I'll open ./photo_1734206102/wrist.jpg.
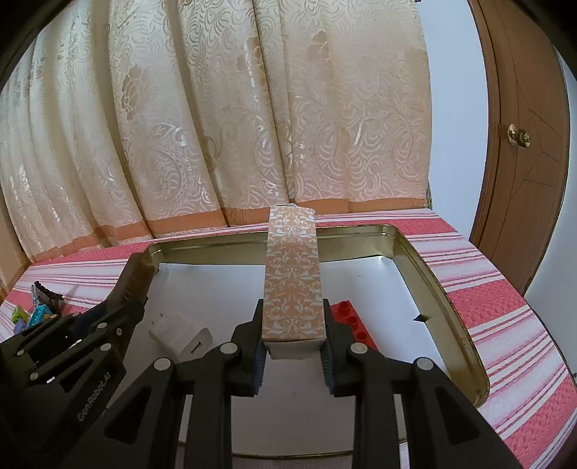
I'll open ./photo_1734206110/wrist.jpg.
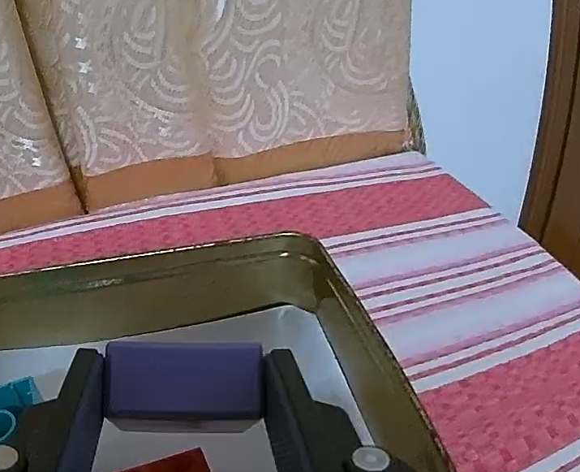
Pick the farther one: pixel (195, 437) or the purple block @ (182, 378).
Farther: pixel (195, 437)
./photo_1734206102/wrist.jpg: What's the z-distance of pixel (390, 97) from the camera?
About 24.6 centimeters from the camera.
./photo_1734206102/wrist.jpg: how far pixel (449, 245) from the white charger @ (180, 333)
That's roughly 35.0 centimeters.
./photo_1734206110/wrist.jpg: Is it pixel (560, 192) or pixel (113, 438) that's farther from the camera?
Pixel (560, 192), I'd say.
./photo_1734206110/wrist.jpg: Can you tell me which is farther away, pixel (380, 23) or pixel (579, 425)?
I'd go with pixel (380, 23).
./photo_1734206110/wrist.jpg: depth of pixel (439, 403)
Estimated at 20.4 centimeters.
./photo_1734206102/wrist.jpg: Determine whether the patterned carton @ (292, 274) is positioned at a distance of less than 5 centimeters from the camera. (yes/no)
no
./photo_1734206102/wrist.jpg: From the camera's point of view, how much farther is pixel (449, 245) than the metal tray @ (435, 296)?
12.0 centimeters.
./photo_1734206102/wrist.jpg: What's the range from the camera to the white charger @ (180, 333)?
It's 15.5 centimeters away.
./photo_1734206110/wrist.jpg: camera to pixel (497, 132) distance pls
Pixel (497, 132) sits about 52.3 centimeters away.
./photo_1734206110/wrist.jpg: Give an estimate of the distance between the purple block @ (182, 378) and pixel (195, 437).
They're about 7.8 centimeters apart.
